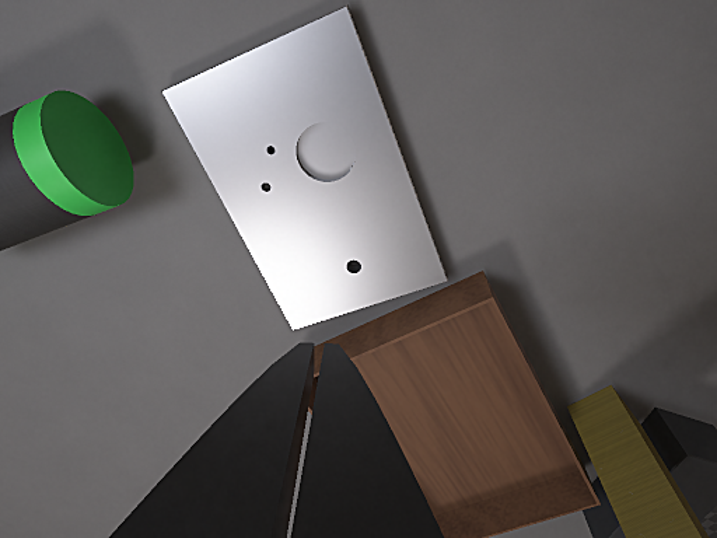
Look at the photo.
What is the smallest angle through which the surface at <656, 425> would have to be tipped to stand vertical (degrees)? about 0°
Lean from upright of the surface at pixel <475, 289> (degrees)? about 0°
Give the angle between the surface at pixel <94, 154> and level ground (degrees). about 90°
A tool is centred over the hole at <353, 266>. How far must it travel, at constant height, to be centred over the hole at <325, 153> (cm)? about 7 cm
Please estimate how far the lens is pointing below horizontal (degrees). about 62°
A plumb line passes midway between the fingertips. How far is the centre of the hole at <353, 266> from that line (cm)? about 5 cm
